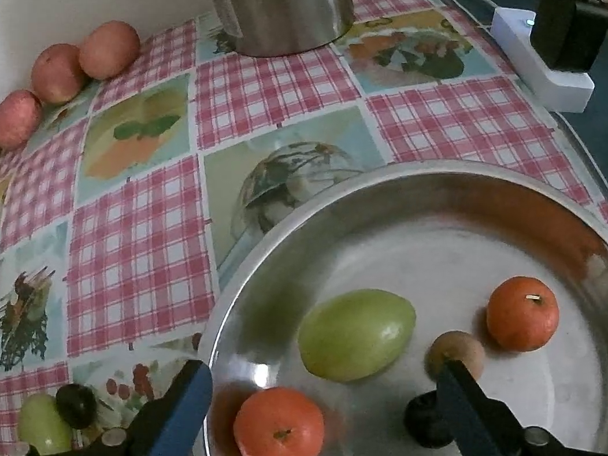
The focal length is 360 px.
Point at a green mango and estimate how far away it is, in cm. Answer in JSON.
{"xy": [356, 334], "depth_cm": 14.4}
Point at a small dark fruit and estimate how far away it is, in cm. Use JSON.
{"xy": [425, 421], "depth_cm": 13.9}
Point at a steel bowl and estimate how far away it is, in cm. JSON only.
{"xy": [440, 170], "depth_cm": 16.6}
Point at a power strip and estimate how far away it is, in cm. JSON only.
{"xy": [562, 88], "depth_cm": 19.2}
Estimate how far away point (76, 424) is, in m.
0.165
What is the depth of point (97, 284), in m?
0.212
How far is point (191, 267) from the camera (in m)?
0.205
